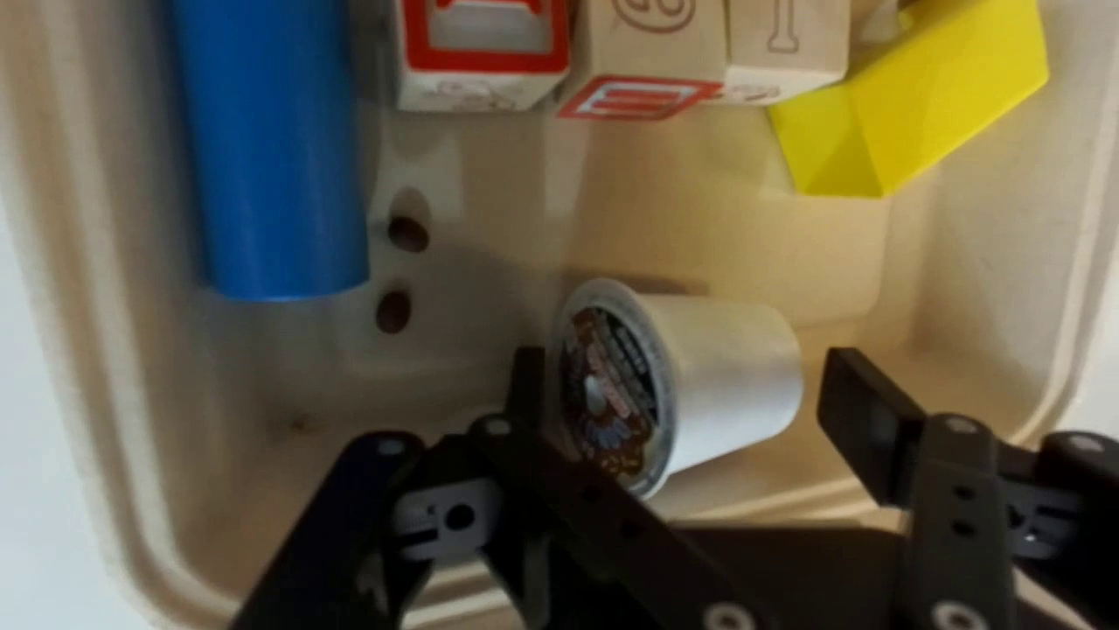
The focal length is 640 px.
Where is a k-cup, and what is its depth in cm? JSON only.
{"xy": [725, 375], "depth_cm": 13.0}
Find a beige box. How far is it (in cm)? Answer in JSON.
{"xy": [1072, 351], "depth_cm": 18.1}
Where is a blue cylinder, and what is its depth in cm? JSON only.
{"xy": [275, 157], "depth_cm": 11.5}
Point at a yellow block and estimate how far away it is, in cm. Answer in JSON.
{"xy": [910, 106], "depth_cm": 14.9}
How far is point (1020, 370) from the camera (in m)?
0.188
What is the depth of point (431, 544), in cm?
11.6
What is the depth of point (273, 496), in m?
0.138
